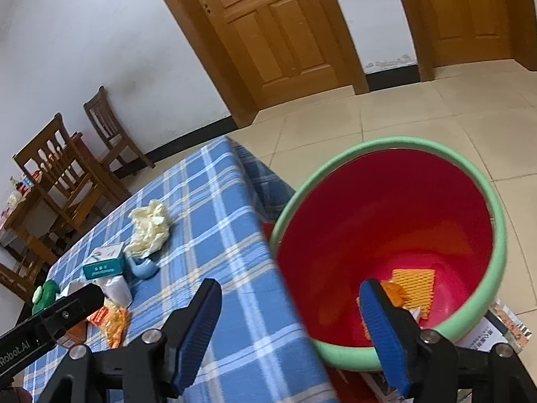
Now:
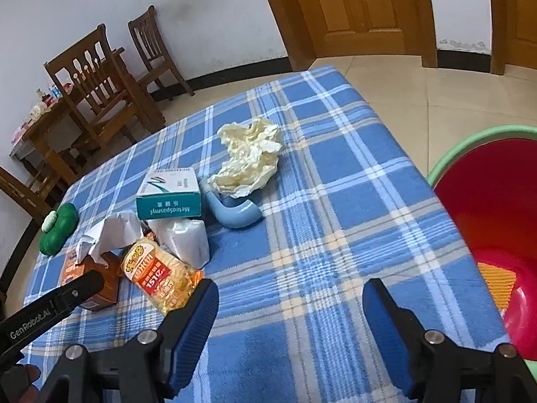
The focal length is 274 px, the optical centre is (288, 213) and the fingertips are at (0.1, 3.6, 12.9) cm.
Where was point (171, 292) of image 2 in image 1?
[109, 322]
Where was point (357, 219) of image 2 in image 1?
[207, 259]
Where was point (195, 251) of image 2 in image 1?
[121, 296]
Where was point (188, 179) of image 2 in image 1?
[115, 250]
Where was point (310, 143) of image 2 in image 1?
[192, 210]
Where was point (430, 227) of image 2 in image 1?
[248, 255]
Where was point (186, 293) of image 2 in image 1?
[118, 322]
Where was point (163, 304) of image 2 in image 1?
[105, 330]
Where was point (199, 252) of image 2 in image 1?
[125, 296]
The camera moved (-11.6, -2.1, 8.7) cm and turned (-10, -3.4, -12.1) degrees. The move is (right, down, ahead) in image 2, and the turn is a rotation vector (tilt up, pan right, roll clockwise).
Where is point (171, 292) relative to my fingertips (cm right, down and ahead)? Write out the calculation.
Same point in image 1: (109, 322)
Lens distortion: too large to triangulate
Depth ≈ 17.3 cm
Right of the camera ≈ -8.2 cm
Down from the camera ≈ 5.5 cm
Offset = (right, down, depth) - fingertips = (-8.2, 5.5, 17.3) - (0.1, 3.6, 12.9) = (-8.3, 1.9, 4.4) cm
Would closing now pinch that exact spot? no
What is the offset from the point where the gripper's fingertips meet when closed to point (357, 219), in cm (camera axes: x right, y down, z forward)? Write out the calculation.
Same point in image 1: (207, 259)
Lens distortion: small
With the camera's turn undone = (207, 259) rotated by (10, 3.4, 12.1) degrees = (222, 195)
Parallax in x = 222 - 357 = -135 px
Pixels from centre = 222 - 288 = -66 px
Depth = (focal length · move right - pixels from centre · move ahead) / parallax = (274 · (-11.6) - (-66) · 8.7) / (-135) = (-3178.4 - (-574.2)) / (-135) = -2604.2 / (-135) = 19.3 cm
Right of the camera ≈ 5.0 cm
Down from the camera ≈ 0.5 cm
Offset = (right, down, depth) - fingertips = (5.0, 0.5, 19.3) - (0.1, 3.6, 12.9) = (4.9, -3.1, 6.4) cm
Would closing now pinch that exact spot? no
